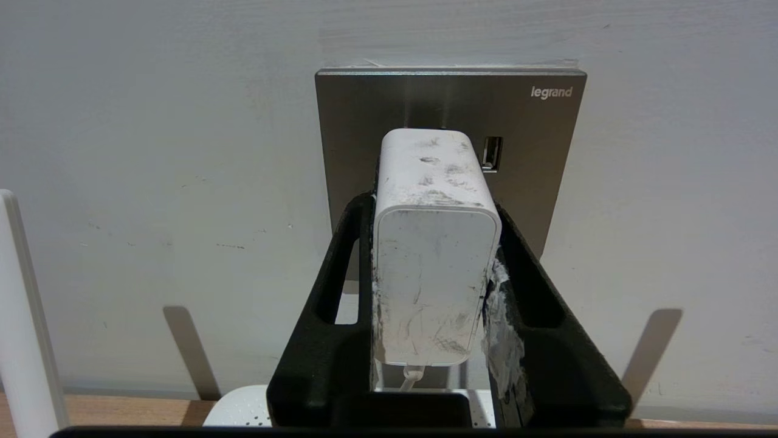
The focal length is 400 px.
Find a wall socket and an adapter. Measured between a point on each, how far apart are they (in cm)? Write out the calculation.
Wall socket: pixel (534, 128), depth ≈ 12.8 cm
Adapter: pixel (435, 268), depth ≈ 9.8 cm
Gap in the image plane ≈ 5.5 cm
Depth gap = 12.8 - 9.8 = 3.0 cm
Total distance = √(gap in the image plane² + depth gap²) = √(5.5² + 3.0²) = 6.3 cm
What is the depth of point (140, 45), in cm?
13.0
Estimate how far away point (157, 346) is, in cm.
20.8
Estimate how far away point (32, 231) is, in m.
0.172
